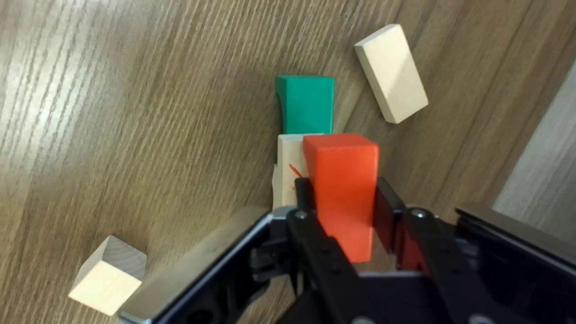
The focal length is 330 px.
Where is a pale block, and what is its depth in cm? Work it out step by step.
Pixel: (383, 50)
Opposite edges: (375, 32), (410, 114)
Size in the image = sqrt((410 - 375)^2 + (114 - 32)^2) = 89 px
Physical size ≈ 6.1 cm
Depth = focal length * physical size / size in the image = 330 * 6.1 / 89 = 22.6 cm
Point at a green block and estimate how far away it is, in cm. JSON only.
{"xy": [304, 91], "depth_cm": 19.1}
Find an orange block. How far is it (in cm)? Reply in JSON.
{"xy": [340, 154], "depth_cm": 15.2}
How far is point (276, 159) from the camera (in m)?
0.231
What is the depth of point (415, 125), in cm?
25.0
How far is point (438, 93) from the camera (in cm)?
24.6
